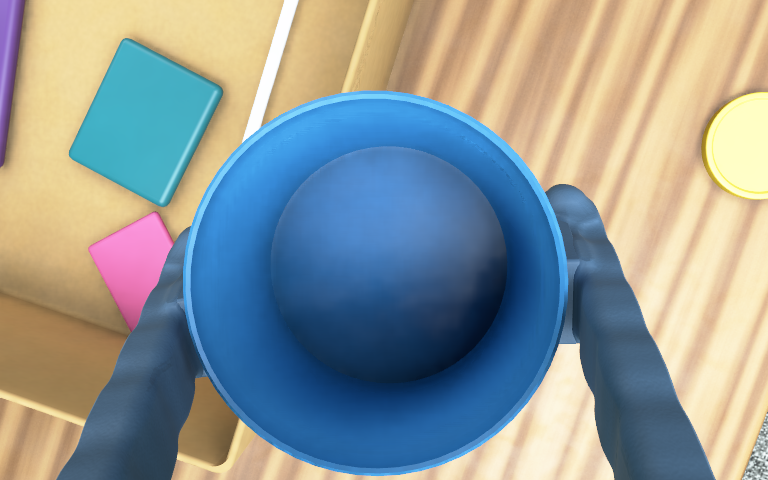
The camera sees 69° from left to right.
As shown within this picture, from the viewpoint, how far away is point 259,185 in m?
0.156

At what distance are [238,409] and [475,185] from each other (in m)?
0.103

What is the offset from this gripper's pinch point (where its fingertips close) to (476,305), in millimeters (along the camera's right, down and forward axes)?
(32, 18, 12)

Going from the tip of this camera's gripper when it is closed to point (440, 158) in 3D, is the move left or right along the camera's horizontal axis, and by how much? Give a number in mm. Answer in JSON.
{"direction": "right", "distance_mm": 19}

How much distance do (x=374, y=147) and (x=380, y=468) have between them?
0.337ft

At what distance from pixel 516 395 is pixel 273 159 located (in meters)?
0.086

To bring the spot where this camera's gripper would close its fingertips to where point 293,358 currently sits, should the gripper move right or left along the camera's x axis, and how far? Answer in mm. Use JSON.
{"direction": "left", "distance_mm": 28}

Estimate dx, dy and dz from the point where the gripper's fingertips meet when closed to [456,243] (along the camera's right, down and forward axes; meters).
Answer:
(0.025, -0.003, 0.012)

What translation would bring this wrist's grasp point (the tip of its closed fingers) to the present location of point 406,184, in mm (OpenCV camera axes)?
(8, -23, 13)

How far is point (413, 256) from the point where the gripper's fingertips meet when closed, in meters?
0.017

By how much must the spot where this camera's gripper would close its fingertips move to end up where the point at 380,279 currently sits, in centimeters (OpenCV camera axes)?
(-0.1, 0.9, 1.4)

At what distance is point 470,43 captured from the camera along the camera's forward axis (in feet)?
1.735

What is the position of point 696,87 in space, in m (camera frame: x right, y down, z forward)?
(0.287, -0.140, 0.517)

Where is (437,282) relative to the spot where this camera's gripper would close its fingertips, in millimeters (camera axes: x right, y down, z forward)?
(19, 10, 13)

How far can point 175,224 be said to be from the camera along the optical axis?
55.0 cm

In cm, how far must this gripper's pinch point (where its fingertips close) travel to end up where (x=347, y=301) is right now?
2.6

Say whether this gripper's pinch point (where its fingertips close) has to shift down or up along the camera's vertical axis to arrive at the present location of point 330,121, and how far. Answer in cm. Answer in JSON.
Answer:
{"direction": "up", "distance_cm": 3.4}

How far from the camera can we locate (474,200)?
188mm

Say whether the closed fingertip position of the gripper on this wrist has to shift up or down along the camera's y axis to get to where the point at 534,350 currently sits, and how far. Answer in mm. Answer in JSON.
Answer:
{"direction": "down", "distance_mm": 23}

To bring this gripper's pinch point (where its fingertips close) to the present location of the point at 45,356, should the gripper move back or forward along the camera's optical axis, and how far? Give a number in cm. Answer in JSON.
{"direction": "forward", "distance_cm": 27.9}
